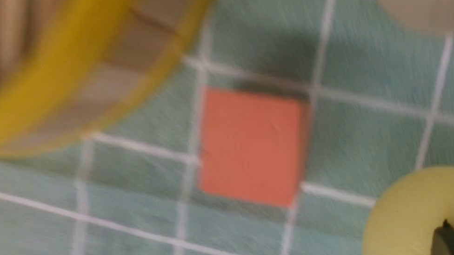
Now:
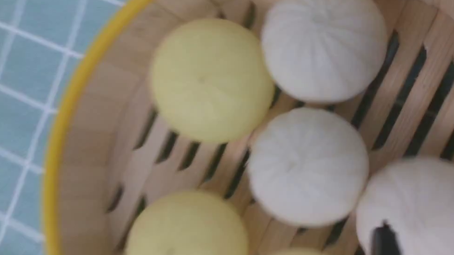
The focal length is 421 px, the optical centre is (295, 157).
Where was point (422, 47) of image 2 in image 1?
out of view
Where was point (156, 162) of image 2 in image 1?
out of view
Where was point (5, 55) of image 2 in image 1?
out of view
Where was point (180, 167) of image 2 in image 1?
out of view
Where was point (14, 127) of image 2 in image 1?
out of view
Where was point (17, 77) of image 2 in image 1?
out of view
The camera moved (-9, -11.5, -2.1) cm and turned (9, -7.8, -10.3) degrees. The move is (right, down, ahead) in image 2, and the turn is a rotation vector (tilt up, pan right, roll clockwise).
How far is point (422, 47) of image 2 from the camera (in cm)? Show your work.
In image 1: out of view, so can't triangulate
Depth: about 20.4 cm
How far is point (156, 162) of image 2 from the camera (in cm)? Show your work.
In image 1: out of view, so can't triangulate
Depth: about 23.3 cm
